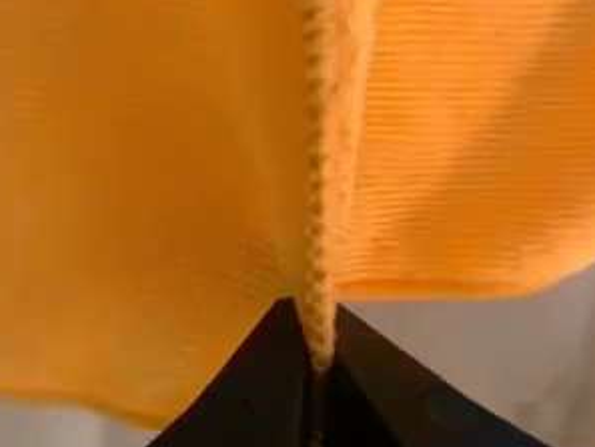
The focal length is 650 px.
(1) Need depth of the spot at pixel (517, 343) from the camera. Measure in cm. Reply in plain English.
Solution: About 18.6 cm.
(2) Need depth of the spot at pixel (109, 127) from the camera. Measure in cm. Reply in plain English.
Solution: About 13.3 cm.
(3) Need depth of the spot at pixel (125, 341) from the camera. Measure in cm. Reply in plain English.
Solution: About 14.6 cm.
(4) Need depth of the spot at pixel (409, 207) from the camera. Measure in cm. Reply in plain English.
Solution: About 15.0 cm.
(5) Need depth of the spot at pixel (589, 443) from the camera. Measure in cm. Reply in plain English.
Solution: About 20.7 cm.
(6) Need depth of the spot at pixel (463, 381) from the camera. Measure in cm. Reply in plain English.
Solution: About 18.7 cm.
